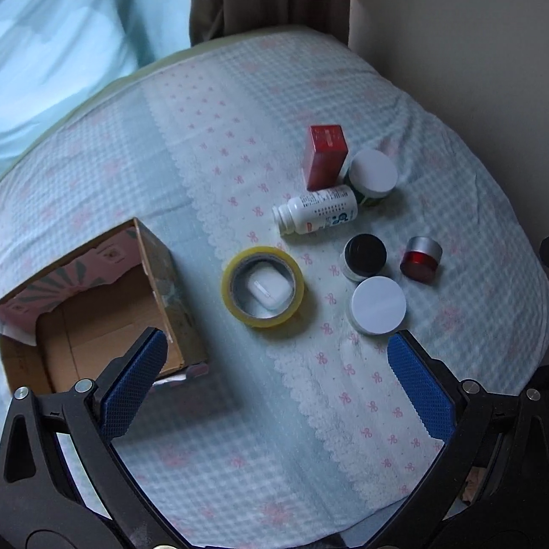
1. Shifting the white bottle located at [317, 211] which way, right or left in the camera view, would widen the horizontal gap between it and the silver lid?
left
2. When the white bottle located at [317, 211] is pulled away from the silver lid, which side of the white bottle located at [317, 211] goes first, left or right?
left
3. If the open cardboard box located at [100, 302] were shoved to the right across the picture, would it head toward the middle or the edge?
the middle
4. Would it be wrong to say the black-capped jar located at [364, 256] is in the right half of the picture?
no
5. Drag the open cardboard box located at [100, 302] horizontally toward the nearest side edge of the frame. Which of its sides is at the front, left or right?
left
